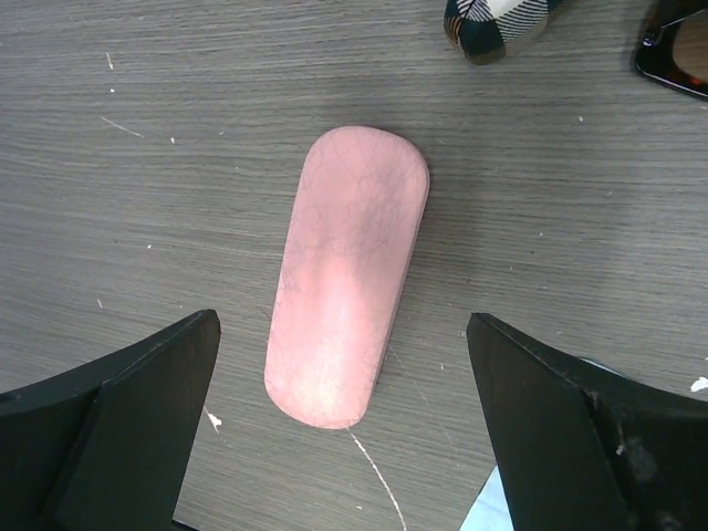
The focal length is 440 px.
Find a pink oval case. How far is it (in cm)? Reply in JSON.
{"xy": [362, 190], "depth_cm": 19.7}
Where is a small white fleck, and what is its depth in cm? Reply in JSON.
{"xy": [701, 384], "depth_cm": 19.4}
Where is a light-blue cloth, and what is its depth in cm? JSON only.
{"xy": [488, 514], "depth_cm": 24.2}
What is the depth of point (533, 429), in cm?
9.9
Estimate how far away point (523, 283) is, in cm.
21.2
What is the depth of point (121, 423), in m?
0.088
